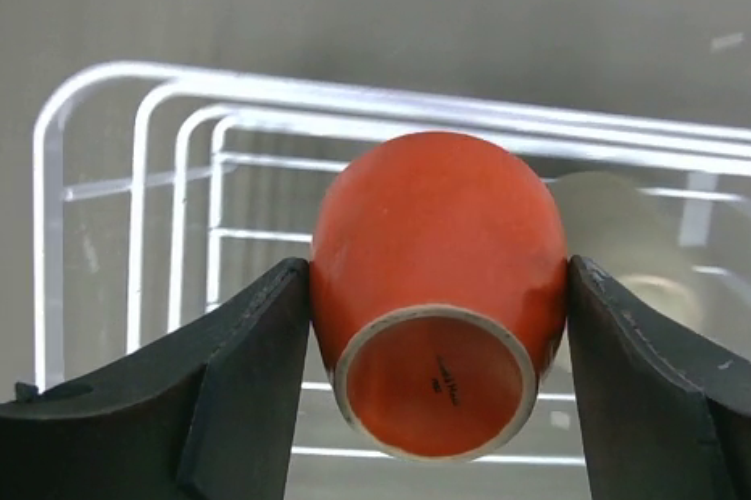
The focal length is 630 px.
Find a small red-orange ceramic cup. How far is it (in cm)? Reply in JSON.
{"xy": [437, 249], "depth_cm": 12.2}
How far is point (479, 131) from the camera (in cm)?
26.7
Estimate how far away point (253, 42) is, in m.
0.252
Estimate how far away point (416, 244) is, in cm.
12.3
